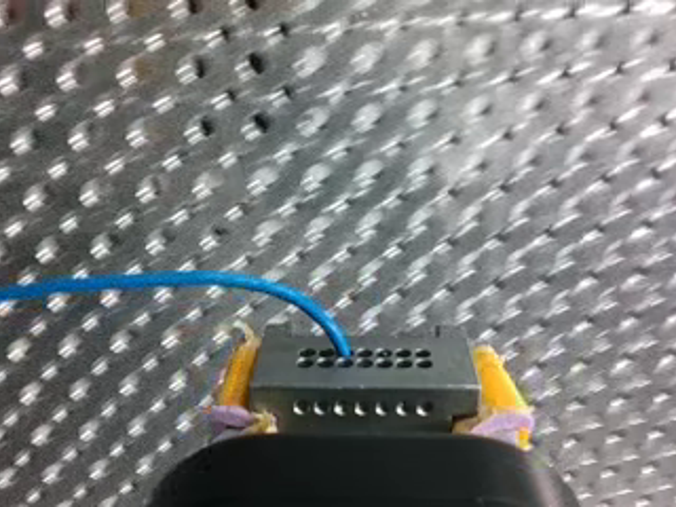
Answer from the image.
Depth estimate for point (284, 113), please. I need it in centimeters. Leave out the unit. 22.9
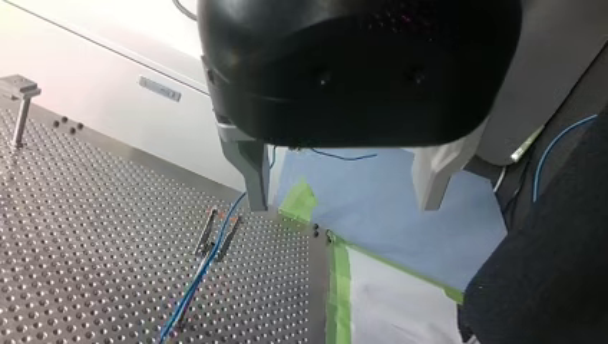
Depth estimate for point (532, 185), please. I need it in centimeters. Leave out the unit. 121.0
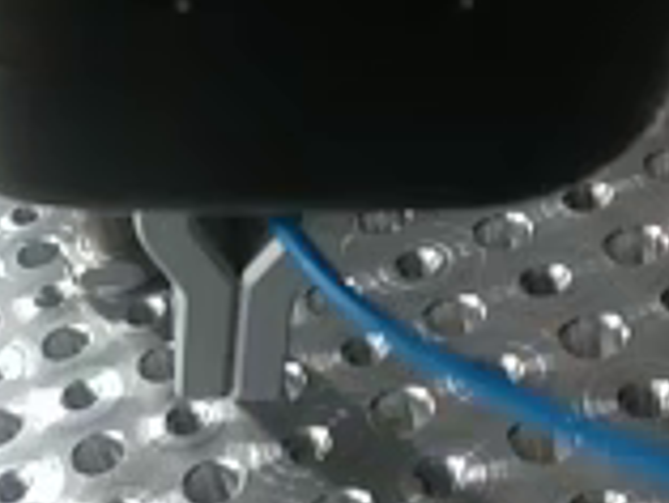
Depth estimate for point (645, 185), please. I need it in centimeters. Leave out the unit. 21.0
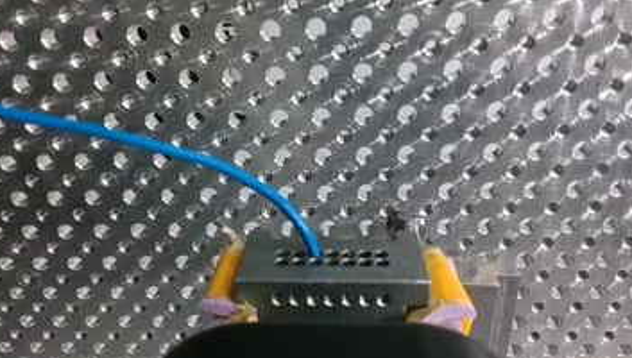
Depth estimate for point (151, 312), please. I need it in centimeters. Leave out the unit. 31.0
